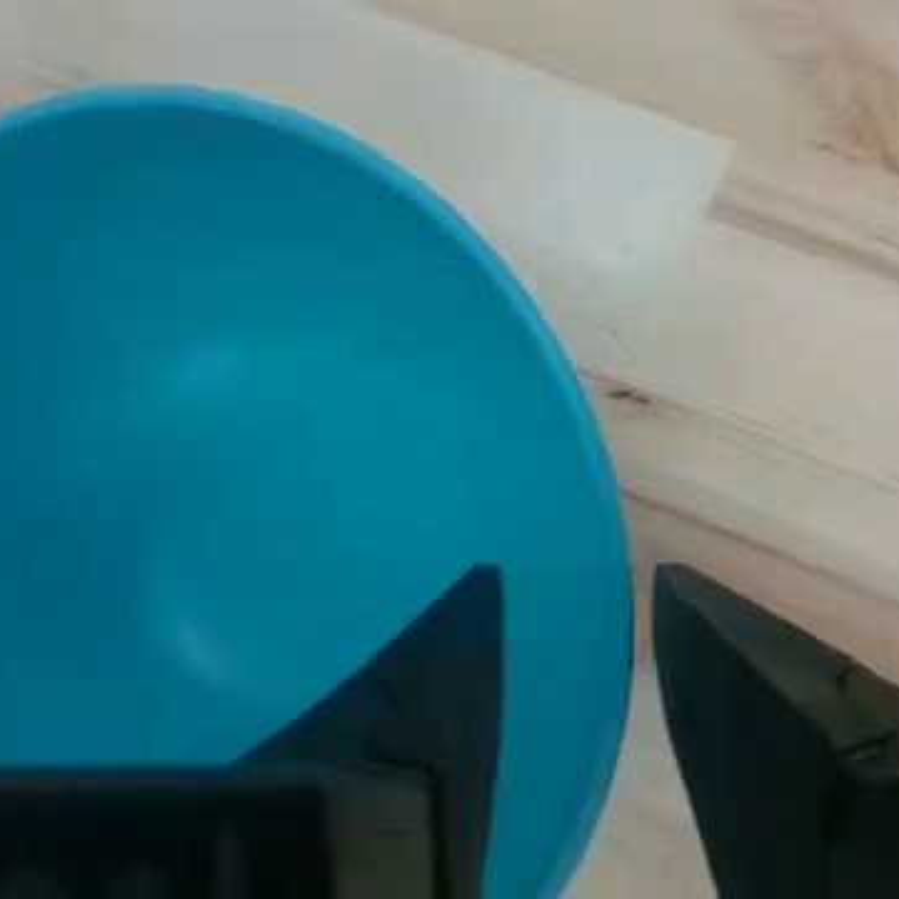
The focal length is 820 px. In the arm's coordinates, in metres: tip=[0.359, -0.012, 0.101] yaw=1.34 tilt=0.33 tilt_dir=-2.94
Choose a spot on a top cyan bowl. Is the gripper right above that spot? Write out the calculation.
Top cyan bowl: at (178, 410)
Where the gripper would land: (598, 493)
Error right in the picture ≈ -0.085 m
Error up in the picture ≈ 0.024 m
Picture right, in the arm's axes = (cos(yaw), sin(yaw)) = (cos(1.34), sin(1.34)) = (0.229, 0.973)
Picture up, in the arm's axes = (-sin(yaw), cos(yaw)) = (-0.973, 0.229)
Move = error right × picture right + error up × picture up = -0.085 × (0.229, 0.973) + 0.024 × (-0.973, 0.229) = (-0.043, -0.077) m
New position = tip + move = (0.359, -0.012) + (-0.043, -0.077) = (0.316, -0.089) m
Length of the move = √((-0.043)² + (-0.077)²) = 0.088 m
Lined up (within 0.02 m)? 0.088 ≥ 0.02, so no
